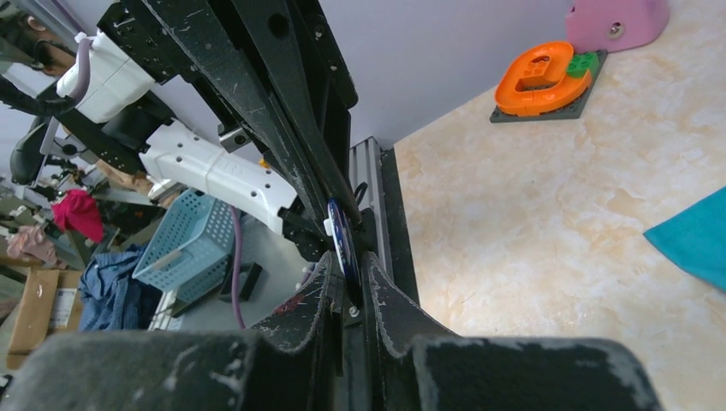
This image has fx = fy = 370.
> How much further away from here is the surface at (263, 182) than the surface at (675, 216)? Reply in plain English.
The surface at (263, 182) is 117 mm farther back.
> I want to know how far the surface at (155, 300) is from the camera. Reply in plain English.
That's 1115 mm.
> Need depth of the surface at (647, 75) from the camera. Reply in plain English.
Close to 460 mm.
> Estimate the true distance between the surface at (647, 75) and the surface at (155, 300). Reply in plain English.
I'd say 1268 mm.
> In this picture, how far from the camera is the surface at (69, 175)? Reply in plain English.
The surface at (69, 175) sits about 2576 mm away.
